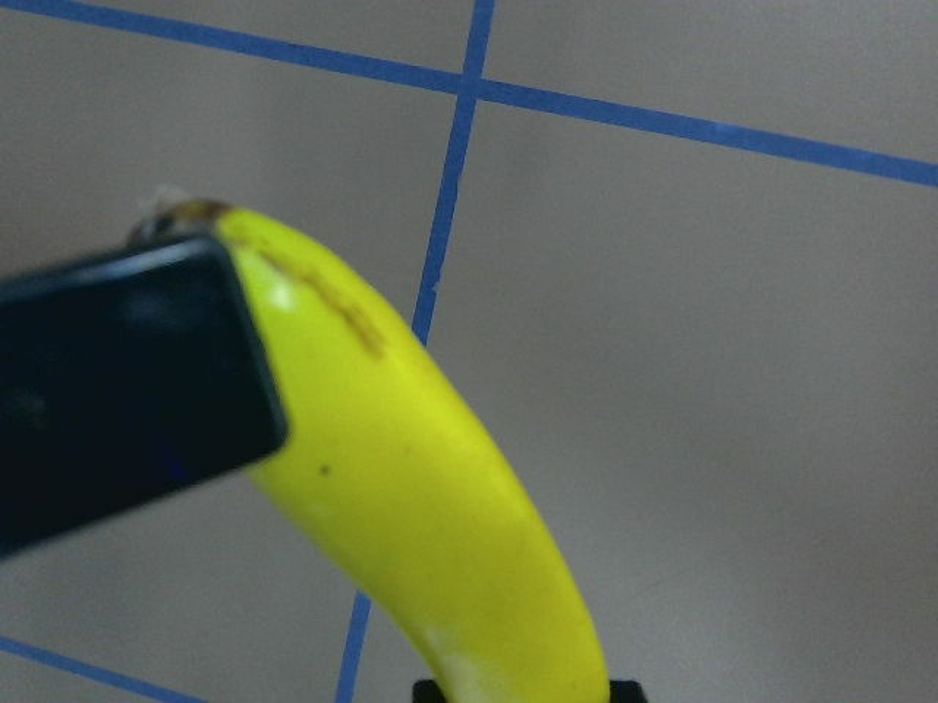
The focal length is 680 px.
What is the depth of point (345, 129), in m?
0.357
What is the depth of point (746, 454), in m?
0.352
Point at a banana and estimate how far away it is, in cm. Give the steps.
Position in the image: (389, 472)
Opposite edges: (295, 522), (459, 399)
Apparent size = √((459 − 295)² + (522 − 399)²) = 205 px
Physical size ≈ 3.3 cm
Distance from the camera = focal length × physical size / apparent size = 680 × 3.3 / 205 = 10.9 cm
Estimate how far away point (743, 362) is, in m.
0.345
